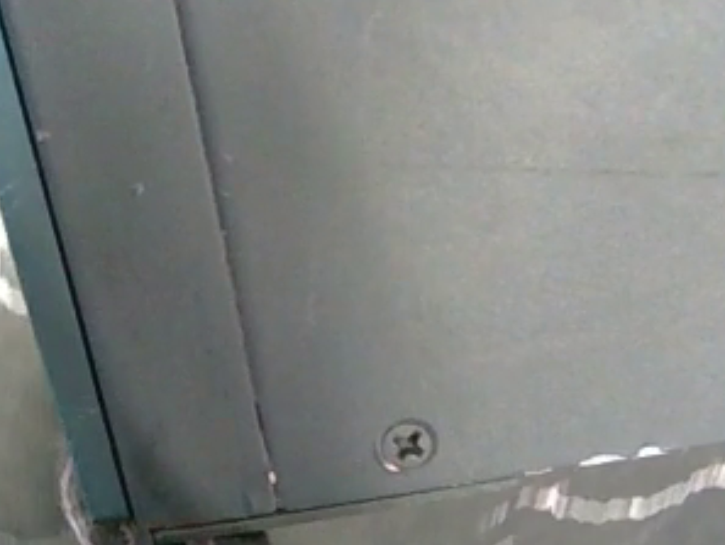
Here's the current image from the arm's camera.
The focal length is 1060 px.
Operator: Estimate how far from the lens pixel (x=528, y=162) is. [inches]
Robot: 4.2 inches.
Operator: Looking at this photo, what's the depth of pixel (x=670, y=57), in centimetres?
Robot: 10.7 centimetres.
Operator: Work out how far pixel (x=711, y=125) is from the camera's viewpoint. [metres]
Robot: 0.109 metres.
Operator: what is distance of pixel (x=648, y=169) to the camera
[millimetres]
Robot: 109 millimetres.
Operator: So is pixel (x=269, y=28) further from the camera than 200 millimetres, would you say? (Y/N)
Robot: N.
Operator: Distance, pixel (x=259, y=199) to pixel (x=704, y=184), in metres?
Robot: 0.044 metres.
